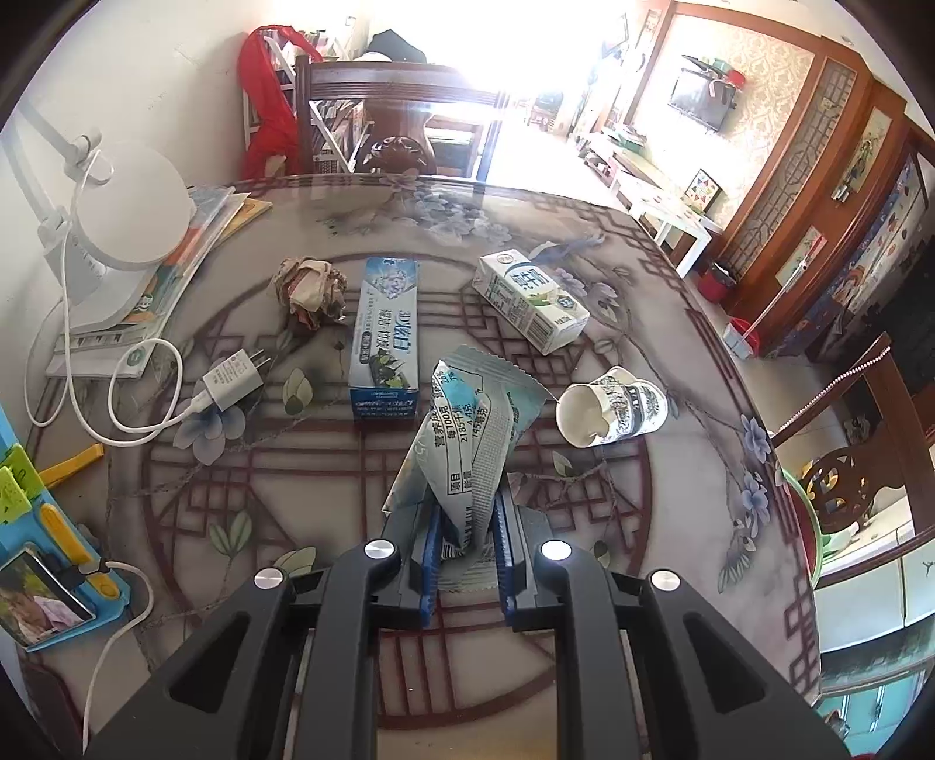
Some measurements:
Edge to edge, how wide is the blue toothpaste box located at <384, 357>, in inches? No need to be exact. Approximately 2 inches
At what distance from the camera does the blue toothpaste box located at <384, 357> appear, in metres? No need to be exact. Approximately 0.25 metres
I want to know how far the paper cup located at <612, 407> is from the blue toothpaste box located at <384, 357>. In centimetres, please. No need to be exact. Approximately 17 centimetres
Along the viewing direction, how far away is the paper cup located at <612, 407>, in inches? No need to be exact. Approximately 10 inches
